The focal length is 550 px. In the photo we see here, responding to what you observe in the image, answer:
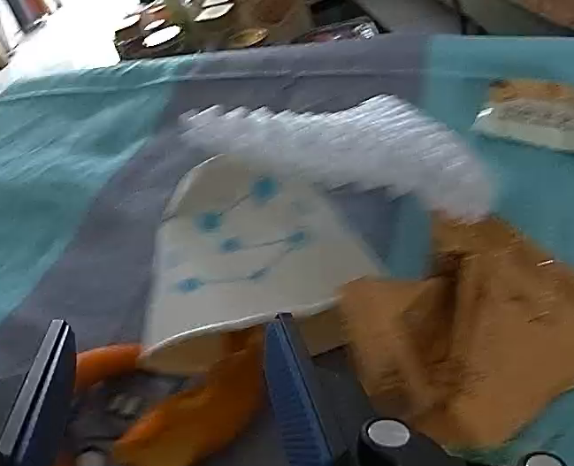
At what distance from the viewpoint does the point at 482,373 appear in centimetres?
15.9

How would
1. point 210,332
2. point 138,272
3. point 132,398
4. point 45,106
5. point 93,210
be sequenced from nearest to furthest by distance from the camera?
point 210,332 → point 132,398 → point 138,272 → point 93,210 → point 45,106

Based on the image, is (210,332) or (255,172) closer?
(210,332)

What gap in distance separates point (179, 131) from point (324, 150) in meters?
0.15

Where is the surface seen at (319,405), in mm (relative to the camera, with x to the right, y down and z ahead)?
(6, 29, 90)

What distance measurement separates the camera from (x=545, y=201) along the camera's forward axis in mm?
215

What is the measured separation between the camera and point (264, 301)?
170mm

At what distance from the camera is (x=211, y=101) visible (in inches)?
12.80

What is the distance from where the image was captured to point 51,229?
0.27 meters

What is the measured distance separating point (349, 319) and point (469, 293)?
0.04 m

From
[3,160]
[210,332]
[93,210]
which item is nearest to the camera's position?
[210,332]

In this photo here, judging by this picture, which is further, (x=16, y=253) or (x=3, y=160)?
(x=3, y=160)

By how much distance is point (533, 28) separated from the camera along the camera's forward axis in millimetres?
1124

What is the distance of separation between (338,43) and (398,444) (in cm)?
29.6

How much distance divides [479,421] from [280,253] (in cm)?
8.5

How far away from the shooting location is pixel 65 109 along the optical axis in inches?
14.57

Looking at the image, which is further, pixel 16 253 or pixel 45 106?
pixel 45 106

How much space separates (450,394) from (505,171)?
120 mm

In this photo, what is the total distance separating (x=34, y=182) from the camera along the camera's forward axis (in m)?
0.31

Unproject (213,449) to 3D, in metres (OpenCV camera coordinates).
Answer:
(-0.022, 0.071, 0.168)

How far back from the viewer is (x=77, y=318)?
225mm

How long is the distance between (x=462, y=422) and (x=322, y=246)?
73 mm

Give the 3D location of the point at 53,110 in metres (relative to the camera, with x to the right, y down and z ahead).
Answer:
(-0.174, -0.093, 0.376)
